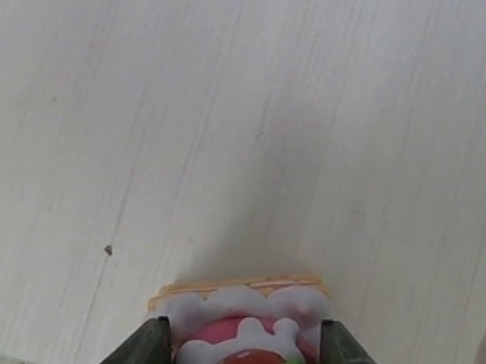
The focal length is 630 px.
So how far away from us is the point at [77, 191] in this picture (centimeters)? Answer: It's roughly 20.1 centimeters from the lens.
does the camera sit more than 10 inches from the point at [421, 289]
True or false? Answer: false
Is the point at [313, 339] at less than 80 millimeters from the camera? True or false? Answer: false
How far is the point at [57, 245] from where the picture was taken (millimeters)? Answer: The camera is 197 millimeters from the point at [57, 245].
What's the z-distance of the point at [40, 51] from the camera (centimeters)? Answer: Roughly 21.1 centimeters from the viewpoint.
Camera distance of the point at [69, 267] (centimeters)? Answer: Looks like 19.5 centimeters.
